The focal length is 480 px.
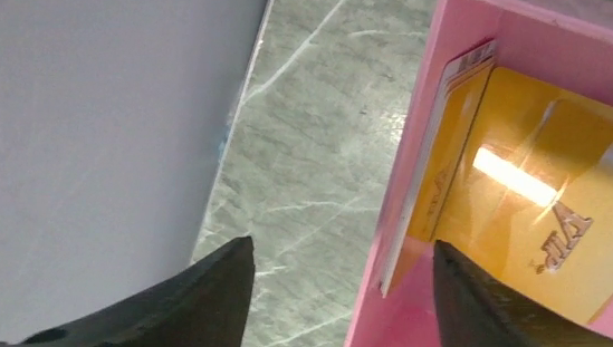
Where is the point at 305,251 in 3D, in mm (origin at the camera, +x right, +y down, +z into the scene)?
(0, 45, 275)

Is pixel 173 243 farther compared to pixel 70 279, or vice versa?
pixel 173 243

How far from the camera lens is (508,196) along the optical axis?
0.18 m

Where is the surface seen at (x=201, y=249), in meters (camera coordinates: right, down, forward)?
(-0.068, 0.051, 0.329)

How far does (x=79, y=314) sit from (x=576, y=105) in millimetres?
310

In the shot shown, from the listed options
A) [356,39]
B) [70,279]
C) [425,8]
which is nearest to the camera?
[425,8]

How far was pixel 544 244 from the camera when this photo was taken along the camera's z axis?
0.593 ft

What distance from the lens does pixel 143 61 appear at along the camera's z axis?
231mm

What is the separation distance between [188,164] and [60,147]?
0.10 meters

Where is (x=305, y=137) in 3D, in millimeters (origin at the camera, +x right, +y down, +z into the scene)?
(0, -18, 245)

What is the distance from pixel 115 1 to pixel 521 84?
0.16m

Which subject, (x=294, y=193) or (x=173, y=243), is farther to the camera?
(x=173, y=243)

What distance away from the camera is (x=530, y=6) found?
10.4 centimetres

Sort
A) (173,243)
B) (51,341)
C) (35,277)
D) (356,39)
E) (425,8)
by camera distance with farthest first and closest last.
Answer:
(173,243), (35,277), (356,39), (425,8), (51,341)

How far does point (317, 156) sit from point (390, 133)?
43mm

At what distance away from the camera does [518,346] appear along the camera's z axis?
0.07m

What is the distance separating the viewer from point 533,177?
17.4cm

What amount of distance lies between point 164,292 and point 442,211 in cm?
13.2

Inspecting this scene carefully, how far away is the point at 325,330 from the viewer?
11.54 inches

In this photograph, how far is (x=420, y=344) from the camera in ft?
0.73

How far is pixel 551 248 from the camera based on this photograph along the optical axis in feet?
0.59

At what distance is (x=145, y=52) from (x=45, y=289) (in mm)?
144

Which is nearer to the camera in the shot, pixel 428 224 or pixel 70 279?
pixel 428 224
